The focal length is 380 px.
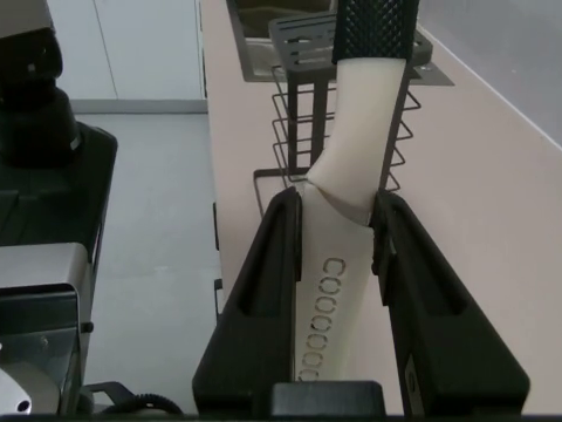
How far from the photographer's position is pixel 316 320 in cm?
13.1

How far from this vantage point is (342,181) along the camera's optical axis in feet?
0.359

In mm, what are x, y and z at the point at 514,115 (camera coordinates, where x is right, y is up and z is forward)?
(369, 151, 570)

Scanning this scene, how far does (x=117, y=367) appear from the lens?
1067 millimetres

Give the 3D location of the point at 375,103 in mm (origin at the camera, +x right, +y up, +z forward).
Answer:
(26, 29, 101)

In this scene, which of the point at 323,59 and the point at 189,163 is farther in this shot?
the point at 189,163

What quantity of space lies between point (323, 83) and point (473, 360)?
0.875 feet

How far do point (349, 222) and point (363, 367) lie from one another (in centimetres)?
24.2

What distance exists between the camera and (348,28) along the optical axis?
9.8 centimetres

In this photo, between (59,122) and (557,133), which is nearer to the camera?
(59,122)

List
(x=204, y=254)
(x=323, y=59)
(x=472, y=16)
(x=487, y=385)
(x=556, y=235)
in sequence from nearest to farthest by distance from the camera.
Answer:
(x=487, y=385)
(x=323, y=59)
(x=556, y=235)
(x=472, y=16)
(x=204, y=254)

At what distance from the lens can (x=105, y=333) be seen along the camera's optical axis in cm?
114.1

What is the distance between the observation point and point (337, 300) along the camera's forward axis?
127 mm

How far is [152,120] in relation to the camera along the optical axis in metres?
1.860

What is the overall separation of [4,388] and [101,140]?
11.75 inches

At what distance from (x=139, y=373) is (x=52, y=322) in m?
0.806

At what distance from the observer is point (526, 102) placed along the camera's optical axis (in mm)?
613

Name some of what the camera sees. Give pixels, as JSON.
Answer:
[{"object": "band", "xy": [374, 24]}]
